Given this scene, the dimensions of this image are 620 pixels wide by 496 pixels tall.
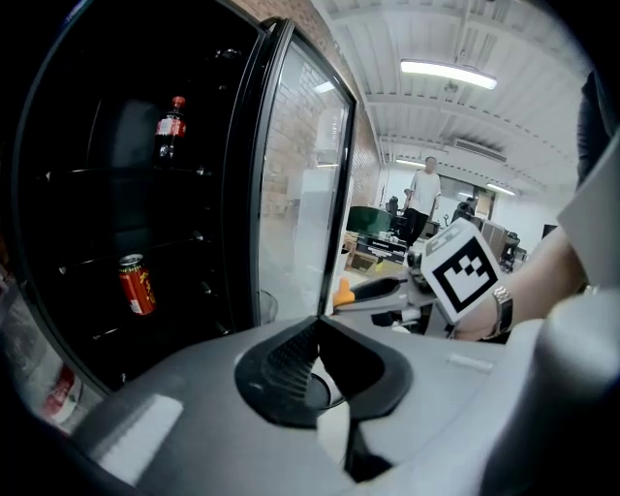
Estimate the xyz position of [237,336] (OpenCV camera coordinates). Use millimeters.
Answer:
(-42, 50, 68)

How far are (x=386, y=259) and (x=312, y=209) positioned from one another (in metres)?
1.09

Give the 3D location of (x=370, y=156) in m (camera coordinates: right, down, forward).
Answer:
(1.254, -1.996, 2.841)

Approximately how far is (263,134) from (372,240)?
1274 millimetres

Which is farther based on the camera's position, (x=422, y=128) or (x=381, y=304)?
(x=422, y=128)

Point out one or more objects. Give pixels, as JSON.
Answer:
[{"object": "fridge", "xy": [58, 195]}, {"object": "red can", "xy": [137, 284]}, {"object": "red-capped bottle", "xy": [171, 125]}]

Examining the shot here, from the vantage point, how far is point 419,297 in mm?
121

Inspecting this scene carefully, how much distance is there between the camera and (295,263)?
424mm

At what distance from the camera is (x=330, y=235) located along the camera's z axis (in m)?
0.52

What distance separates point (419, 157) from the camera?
3.58m

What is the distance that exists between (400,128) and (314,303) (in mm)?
4246

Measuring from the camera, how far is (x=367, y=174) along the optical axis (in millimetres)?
2990

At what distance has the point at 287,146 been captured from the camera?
27.4 cm

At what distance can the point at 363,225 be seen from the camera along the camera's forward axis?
6.845ft

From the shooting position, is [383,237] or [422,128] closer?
[383,237]

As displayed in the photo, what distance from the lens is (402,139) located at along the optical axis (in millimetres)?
2991

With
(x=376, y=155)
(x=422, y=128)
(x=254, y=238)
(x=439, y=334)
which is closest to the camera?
(x=439, y=334)

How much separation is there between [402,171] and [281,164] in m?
5.30
